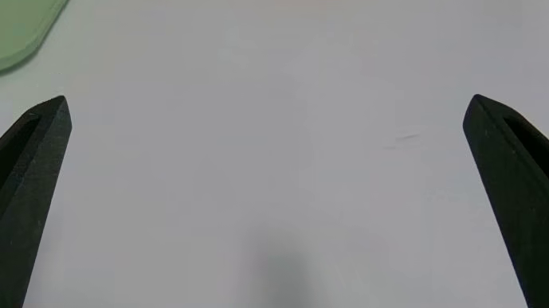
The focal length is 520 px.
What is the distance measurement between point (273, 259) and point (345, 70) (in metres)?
0.14

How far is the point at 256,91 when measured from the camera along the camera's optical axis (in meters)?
0.28

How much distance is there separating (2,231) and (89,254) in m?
0.12

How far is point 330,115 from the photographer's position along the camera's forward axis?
279mm

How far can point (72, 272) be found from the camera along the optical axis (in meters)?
0.18

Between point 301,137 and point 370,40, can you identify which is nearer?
point 301,137

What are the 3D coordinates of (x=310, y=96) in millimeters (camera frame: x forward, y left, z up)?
(286, -19, 32)

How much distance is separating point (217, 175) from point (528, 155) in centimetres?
15.0

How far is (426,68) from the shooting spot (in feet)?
1.09

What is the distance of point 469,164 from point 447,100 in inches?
1.99

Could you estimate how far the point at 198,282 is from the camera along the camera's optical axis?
0.640 ft

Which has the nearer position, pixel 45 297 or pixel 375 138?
pixel 45 297

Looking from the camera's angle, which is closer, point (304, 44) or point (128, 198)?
point (128, 198)

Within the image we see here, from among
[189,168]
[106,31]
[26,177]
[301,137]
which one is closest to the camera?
[26,177]

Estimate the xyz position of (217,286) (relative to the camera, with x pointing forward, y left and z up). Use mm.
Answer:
(195, 22, -50)

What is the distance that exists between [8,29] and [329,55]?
0.18 m

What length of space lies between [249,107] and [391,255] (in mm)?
101

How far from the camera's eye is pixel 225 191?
8.96 inches

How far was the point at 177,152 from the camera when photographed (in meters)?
0.24

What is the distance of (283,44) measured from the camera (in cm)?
31.4

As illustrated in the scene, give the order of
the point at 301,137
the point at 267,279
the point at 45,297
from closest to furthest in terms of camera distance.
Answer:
the point at 45,297 → the point at 267,279 → the point at 301,137

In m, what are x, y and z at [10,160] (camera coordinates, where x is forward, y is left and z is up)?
(0.090, 0.048, -0.001)

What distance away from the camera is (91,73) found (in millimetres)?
257
